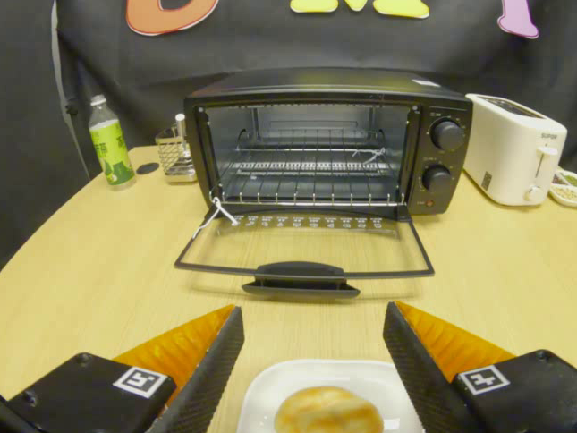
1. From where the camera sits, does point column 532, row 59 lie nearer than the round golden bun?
no
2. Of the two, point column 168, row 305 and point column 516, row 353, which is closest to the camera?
point column 516, row 353
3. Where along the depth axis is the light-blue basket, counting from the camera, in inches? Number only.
light-blue basket not visible
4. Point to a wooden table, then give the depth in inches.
column 539, row 273, 10.3 inches
